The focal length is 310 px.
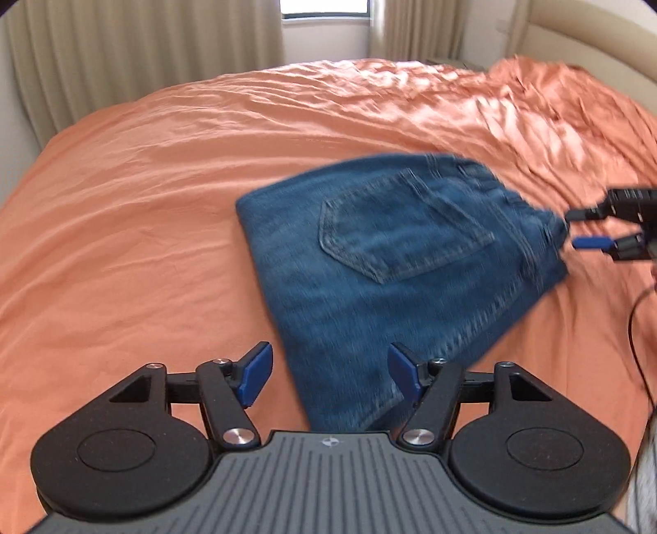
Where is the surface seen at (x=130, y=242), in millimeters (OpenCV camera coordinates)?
(-233, -38, 309)

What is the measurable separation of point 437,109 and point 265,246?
0.572 m

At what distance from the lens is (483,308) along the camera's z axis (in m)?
0.240

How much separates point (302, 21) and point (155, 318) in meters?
1.679

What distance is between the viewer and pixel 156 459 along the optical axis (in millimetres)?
48

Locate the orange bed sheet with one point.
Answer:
[143,206]

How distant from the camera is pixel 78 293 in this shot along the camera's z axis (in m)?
0.259

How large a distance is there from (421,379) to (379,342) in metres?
0.118

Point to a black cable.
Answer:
[631, 331]

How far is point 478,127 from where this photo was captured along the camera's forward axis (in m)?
0.514

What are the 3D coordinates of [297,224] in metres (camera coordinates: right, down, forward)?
(-0.031, -0.049, 0.297)

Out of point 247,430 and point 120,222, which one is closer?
point 247,430

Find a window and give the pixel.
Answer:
(325, 8)

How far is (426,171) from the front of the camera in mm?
341

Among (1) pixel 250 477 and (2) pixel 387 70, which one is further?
(2) pixel 387 70

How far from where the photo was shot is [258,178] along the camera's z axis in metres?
0.391

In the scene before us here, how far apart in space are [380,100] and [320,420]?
67.3 centimetres

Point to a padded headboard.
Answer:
(595, 41)

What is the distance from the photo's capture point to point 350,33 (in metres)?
1.348

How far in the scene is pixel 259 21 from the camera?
104.5 centimetres

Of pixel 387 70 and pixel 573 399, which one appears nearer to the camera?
pixel 573 399
